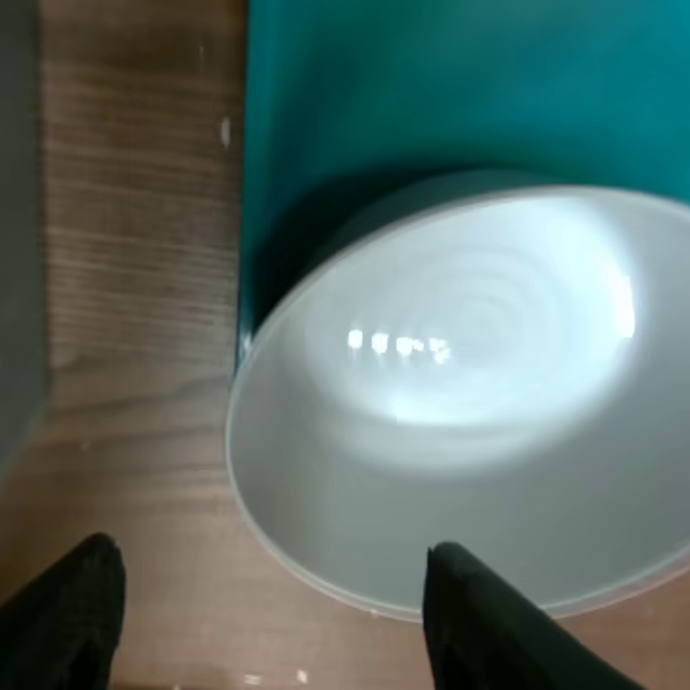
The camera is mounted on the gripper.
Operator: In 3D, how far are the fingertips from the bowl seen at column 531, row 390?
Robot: 0.112 m
